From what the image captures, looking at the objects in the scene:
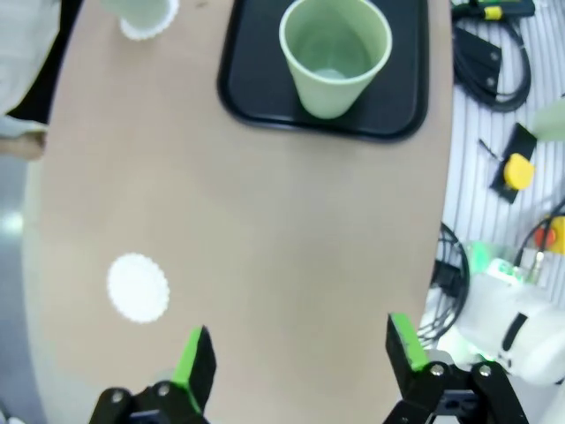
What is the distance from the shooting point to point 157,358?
16.30 inches

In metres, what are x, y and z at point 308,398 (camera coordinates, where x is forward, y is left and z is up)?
(0.401, -0.037, -0.254)

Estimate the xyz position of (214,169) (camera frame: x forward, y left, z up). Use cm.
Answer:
(39.0, 8.4, 6.0)

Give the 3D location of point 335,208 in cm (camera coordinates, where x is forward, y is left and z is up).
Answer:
(38.3, -6.3, 1.1)

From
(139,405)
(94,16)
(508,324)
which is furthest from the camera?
(94,16)

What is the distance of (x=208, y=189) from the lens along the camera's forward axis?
0.392 m

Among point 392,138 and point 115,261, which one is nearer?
point 392,138

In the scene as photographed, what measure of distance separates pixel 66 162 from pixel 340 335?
18.33 inches

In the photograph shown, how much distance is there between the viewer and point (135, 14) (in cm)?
33.3

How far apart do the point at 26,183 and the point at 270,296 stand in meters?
1.684

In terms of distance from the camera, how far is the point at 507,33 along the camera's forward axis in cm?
47.5

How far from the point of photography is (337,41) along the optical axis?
0.972 ft

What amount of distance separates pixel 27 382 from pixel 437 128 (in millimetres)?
2470

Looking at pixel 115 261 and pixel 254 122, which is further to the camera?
pixel 115 261

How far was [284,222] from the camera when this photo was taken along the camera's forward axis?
0.388 meters

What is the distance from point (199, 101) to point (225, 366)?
1.166ft

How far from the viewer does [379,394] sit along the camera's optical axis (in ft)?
1.289

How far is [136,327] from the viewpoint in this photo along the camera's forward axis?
0.413 meters

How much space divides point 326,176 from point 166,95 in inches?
9.27

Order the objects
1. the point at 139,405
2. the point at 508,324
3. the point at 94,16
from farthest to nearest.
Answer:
1. the point at 94,16
2. the point at 508,324
3. the point at 139,405

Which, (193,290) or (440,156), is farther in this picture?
(193,290)

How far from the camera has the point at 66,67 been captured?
0.399 metres

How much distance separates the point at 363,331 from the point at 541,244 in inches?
15.09
